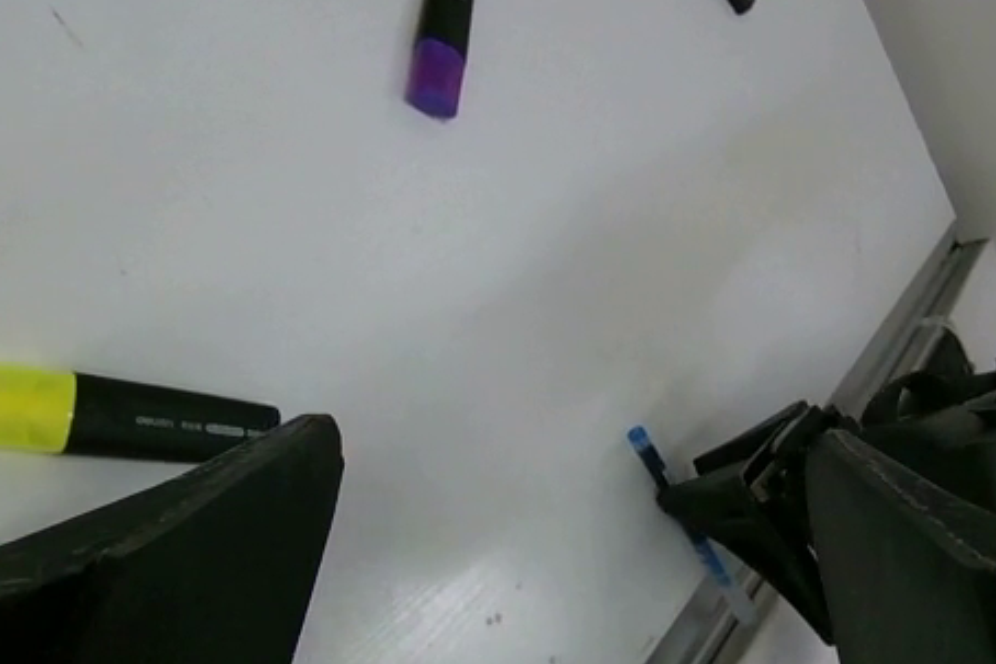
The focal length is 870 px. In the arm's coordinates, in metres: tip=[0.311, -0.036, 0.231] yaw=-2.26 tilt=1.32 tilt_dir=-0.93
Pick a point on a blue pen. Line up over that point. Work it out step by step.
Blue pen: pixel (738, 597)
Going straight down, the gripper lands at: (162, 546)
Gap right in the picture ≈ 0.329 m
Gap up in the picture ≈ -0.001 m
Picture right, in the arm's axes = (cos(yaw), sin(yaw)) = (cos(-2.26), sin(-2.26)) = (-0.636, -0.772)
Picture up, in the arm's axes = (-sin(yaw), cos(yaw)) = (0.772, -0.636)
Move = gap right * picture right + gap up * picture up = 0.329 * (-0.636, -0.772) + (-0.001) * (0.772, -0.636) = (-0.210, -0.253) m
New position = tip + move = (0.311, -0.036) + (-0.210, -0.253) = (0.101, -0.289) m
Distance to move = sqrt((-0.210)^2 + (-0.253)^2) = 0.329 m
Lined up already (within 0.02 m)? 0.329 >= 0.02, so no
